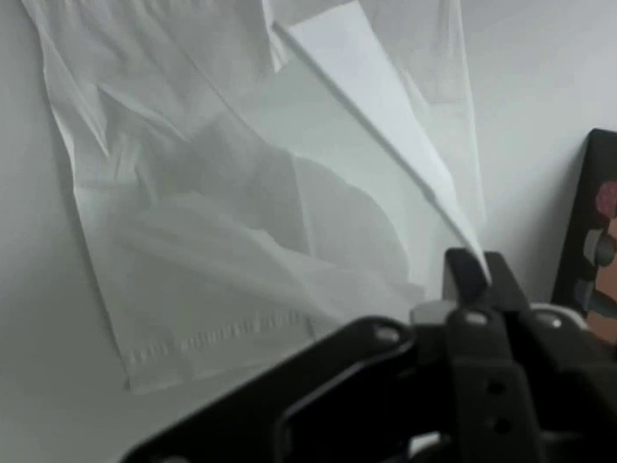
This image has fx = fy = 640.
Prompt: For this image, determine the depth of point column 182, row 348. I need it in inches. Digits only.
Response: 13.3

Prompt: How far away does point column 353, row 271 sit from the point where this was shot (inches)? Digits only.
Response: 13.2

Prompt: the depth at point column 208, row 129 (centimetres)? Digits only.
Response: 31.1

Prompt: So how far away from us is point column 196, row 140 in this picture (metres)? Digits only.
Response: 0.311

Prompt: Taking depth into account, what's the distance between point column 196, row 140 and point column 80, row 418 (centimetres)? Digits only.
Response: 15.4

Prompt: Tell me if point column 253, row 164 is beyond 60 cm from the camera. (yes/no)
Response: No

